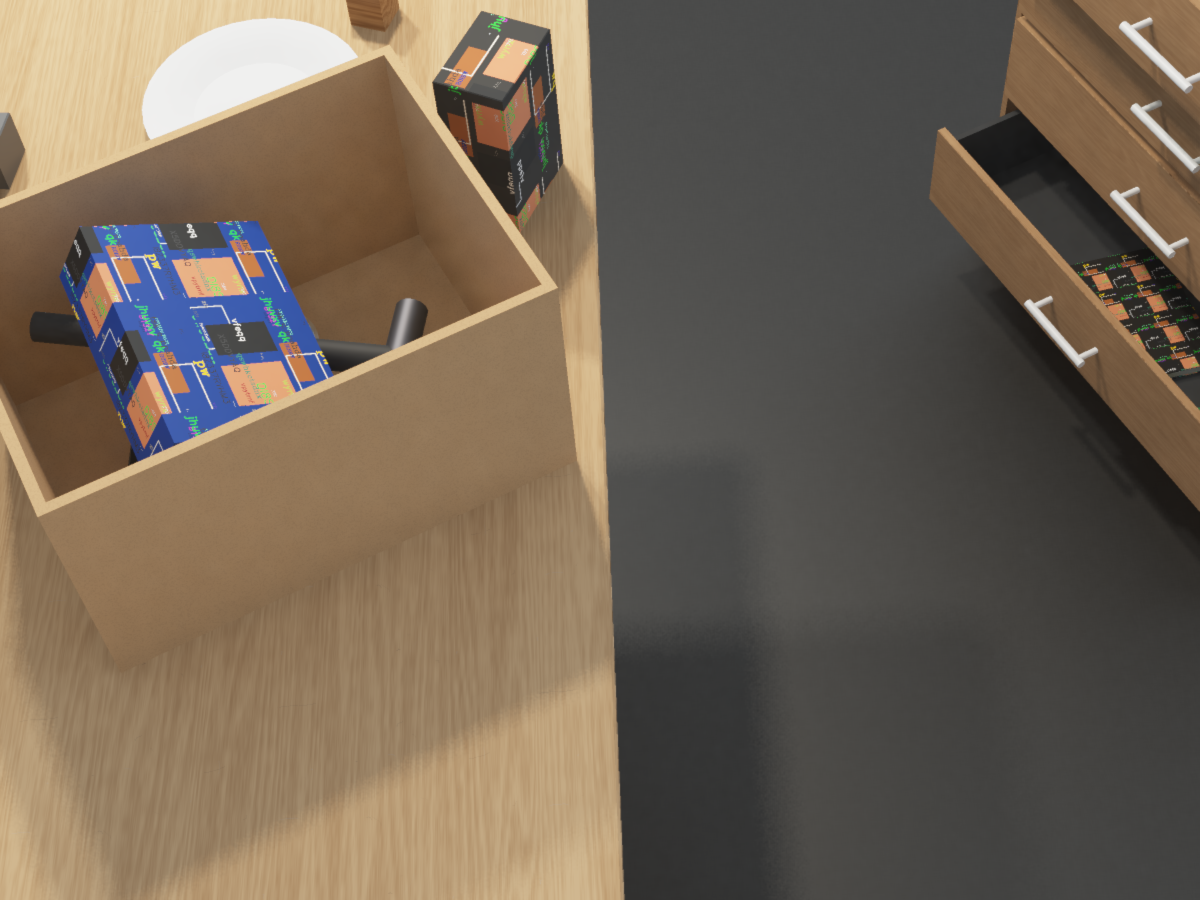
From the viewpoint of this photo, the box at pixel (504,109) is 1.60 m away.
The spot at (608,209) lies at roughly 2.94 m from the camera.
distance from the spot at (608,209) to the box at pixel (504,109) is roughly 1.35 m
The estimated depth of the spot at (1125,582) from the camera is 2.51 m.
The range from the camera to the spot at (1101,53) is 2.35 m.
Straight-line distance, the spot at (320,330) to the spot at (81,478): 0.24 m.
